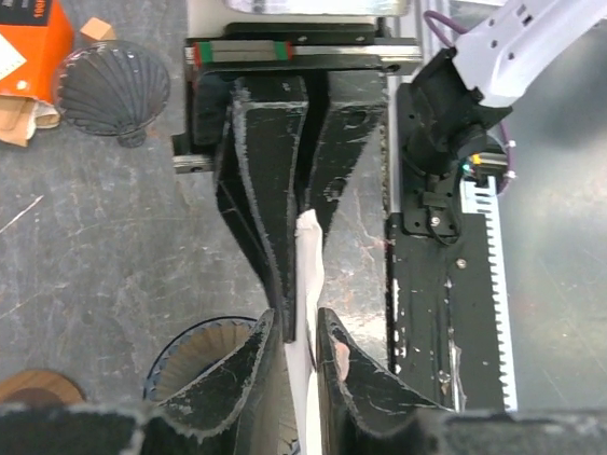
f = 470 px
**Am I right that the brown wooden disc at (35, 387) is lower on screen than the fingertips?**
Yes.

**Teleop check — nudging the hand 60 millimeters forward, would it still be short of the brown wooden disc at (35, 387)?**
yes

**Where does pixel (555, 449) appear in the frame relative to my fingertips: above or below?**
In the frame, pixel (555, 449) is below the fingertips.

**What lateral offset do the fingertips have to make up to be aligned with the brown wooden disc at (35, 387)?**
Looks like 24.1 centimeters to the left.

